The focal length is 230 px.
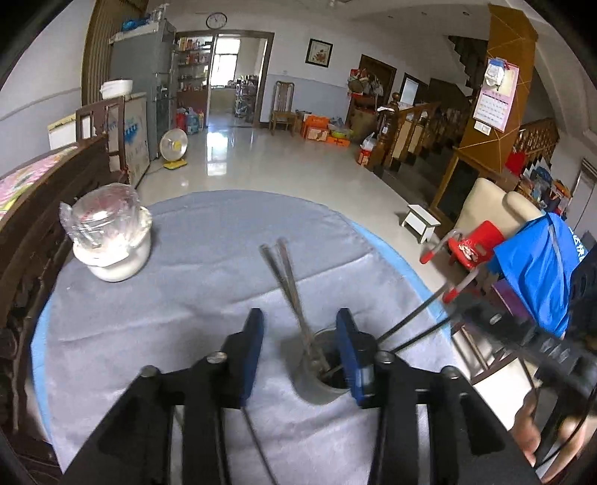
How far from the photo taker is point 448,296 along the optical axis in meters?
1.280

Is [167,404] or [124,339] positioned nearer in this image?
[167,404]

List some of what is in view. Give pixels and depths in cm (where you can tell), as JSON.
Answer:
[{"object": "metal utensil cup", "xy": [328, 369], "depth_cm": 25.3}, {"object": "dark wooden bench", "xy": [49, 208]}, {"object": "red chair", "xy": [474, 246], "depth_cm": 133.4}, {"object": "round table", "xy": [194, 299], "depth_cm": 36.9}]

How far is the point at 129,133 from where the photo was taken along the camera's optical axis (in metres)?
1.311

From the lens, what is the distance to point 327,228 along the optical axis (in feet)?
1.965

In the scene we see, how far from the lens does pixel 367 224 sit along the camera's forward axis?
6.124 feet

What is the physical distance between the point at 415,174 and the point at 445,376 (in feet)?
9.815

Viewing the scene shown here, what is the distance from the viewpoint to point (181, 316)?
33.7 centimetres

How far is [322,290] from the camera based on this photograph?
0.438m

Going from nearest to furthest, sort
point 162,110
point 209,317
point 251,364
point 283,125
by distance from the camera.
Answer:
point 251,364, point 209,317, point 162,110, point 283,125

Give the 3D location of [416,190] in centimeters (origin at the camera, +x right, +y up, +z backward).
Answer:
(141.5, 78.7, -239.4)

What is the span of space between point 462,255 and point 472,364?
2.393ft

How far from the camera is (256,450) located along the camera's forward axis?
21.1 centimetres

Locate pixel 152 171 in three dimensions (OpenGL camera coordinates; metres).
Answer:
(-1.575, 0.927, -2.002)

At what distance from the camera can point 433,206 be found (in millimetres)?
1994

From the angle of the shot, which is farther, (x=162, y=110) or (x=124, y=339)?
(x=162, y=110)

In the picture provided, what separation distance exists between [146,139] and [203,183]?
92.8 centimetres

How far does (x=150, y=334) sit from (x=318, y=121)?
166.73 inches
